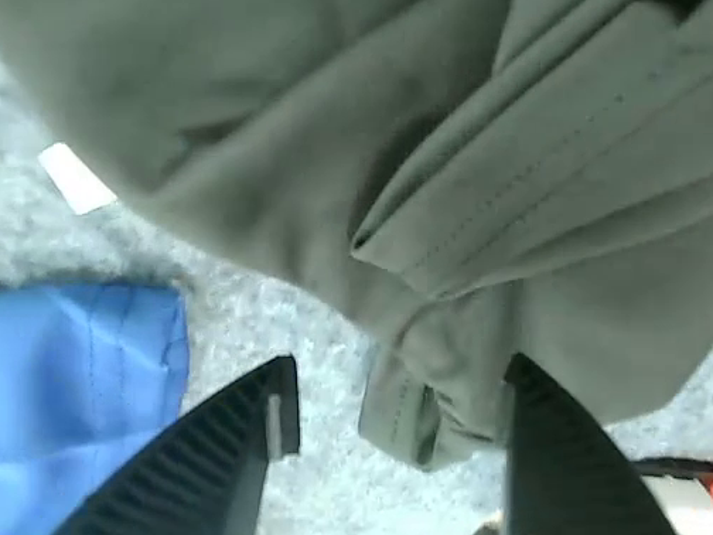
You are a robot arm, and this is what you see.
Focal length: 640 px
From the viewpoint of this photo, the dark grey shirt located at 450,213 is 13.0 centimeters away.
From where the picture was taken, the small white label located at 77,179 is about 13.6 centimeters away.
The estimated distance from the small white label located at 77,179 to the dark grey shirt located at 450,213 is 8.0 centimeters.
